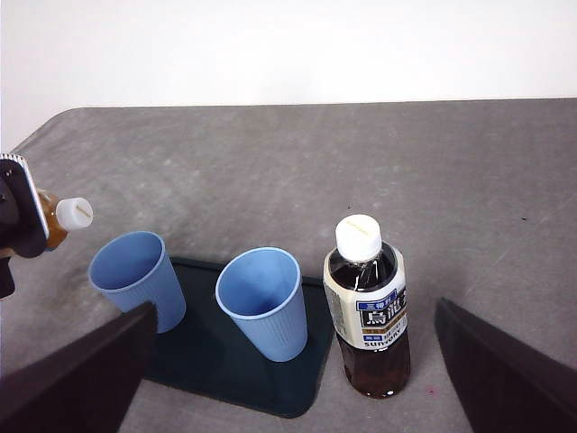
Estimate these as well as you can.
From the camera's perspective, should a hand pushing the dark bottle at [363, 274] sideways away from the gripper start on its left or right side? Left
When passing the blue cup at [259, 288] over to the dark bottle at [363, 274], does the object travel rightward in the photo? Yes
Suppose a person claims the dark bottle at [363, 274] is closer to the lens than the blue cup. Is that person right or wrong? Right
